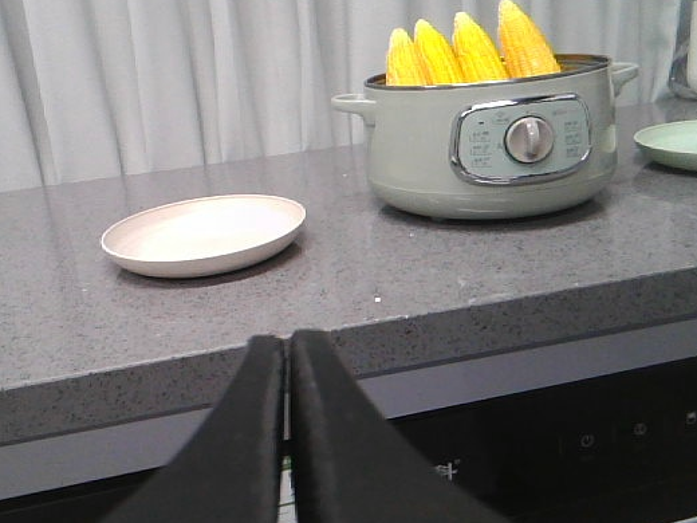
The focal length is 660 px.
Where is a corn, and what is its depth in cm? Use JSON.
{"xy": [530, 56], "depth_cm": 70.7}
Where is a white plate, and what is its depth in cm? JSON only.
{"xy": [199, 238], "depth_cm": 67.5}
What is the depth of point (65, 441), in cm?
46.0
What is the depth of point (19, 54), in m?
1.00
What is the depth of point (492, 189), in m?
0.59
